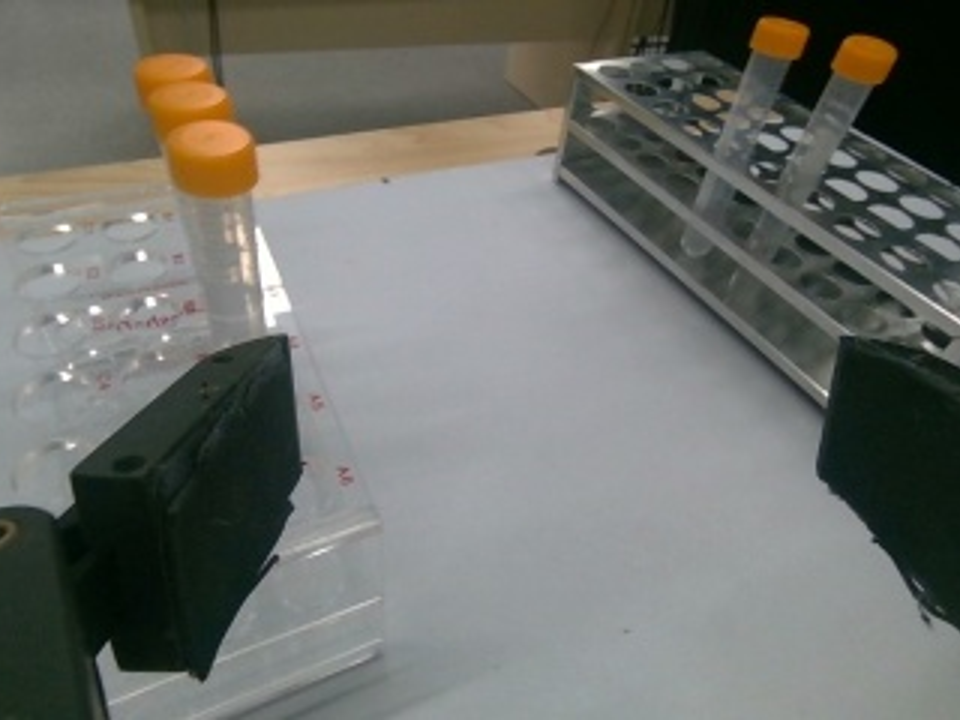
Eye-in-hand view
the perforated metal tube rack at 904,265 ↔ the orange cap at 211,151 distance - 24 centimetres
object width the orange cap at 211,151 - 2 centimetres
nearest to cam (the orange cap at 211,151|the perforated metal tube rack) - the orange cap
